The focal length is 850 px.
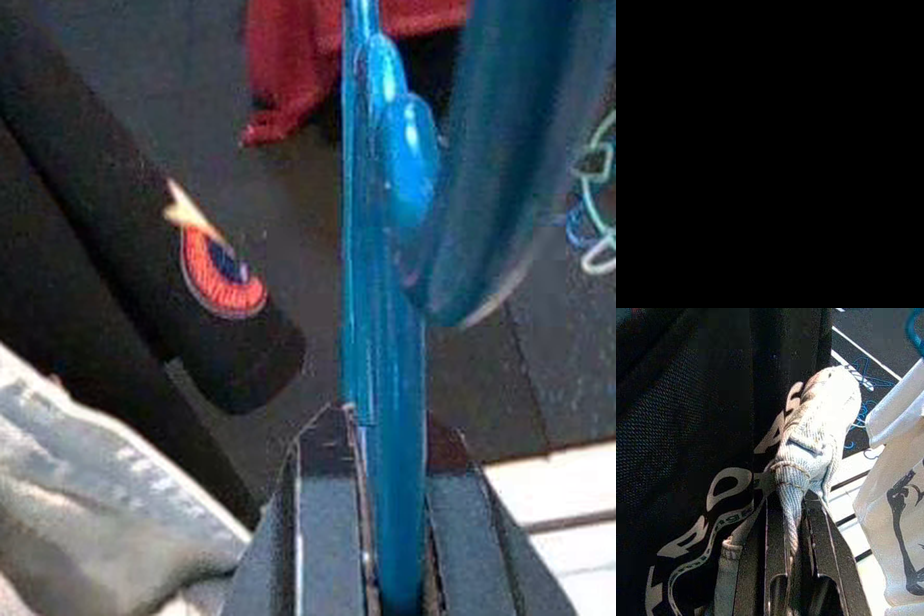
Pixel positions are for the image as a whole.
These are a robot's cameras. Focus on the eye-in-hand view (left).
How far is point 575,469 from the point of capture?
2.978 feet

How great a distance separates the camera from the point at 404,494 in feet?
0.24

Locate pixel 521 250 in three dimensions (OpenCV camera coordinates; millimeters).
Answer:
(16, -4, 63)

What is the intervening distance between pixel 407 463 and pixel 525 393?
929 millimetres

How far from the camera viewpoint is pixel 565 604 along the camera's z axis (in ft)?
0.25

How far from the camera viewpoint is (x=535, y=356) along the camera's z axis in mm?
989

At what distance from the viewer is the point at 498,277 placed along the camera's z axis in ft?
0.21

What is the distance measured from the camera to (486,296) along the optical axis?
63 millimetres

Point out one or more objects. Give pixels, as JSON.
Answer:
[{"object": "blue hanger", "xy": [378, 205]}]

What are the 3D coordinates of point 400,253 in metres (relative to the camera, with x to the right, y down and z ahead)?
(0.007, -0.004, 0.063)

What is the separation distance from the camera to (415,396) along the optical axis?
0.07 m

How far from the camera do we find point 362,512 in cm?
7.9

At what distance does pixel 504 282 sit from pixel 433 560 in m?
0.03
